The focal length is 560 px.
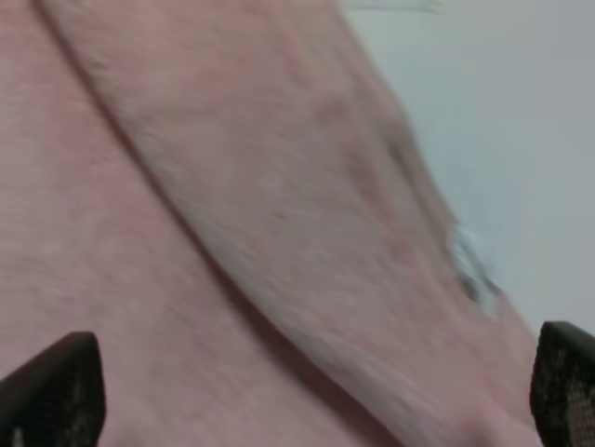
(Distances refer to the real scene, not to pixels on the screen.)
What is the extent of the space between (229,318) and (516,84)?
0.588 ft

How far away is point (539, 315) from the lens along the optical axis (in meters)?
0.256

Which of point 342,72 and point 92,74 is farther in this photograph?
point 342,72

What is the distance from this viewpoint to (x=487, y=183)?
0.853 feet

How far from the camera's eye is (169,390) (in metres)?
0.199

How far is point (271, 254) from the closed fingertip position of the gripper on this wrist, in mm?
94

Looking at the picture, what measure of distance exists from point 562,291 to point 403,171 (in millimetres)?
95

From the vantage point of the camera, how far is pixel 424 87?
26.0cm

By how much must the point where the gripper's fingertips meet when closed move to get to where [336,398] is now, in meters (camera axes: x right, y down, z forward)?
(0.011, 0.034, 0.093)

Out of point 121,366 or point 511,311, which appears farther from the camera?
point 511,311

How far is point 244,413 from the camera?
0.205 meters

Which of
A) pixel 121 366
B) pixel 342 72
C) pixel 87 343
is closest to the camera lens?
pixel 87 343

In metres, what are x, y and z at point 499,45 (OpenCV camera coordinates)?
(0.099, -0.088, 0.275)

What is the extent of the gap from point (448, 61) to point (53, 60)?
0.172 metres

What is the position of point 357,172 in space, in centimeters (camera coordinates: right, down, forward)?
(2.6, -2.2, 23.0)

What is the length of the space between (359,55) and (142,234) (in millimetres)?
125

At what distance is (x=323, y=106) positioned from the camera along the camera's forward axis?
23.2 centimetres

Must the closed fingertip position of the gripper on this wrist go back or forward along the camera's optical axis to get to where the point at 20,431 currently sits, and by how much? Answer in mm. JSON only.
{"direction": "back", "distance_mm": 32}

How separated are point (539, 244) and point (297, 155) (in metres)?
0.125

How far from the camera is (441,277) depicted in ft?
0.778

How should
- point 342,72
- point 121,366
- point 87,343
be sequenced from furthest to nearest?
1. point 342,72
2. point 121,366
3. point 87,343

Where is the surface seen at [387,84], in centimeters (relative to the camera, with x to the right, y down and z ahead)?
(4.2, -6.4, 25.5)

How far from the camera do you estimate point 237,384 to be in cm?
20.6

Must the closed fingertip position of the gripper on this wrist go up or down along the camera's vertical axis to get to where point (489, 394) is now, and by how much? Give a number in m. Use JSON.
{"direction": "down", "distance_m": 0.035}

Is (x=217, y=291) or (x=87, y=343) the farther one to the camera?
(x=217, y=291)

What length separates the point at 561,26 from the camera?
28.7 centimetres

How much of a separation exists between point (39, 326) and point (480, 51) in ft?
0.741
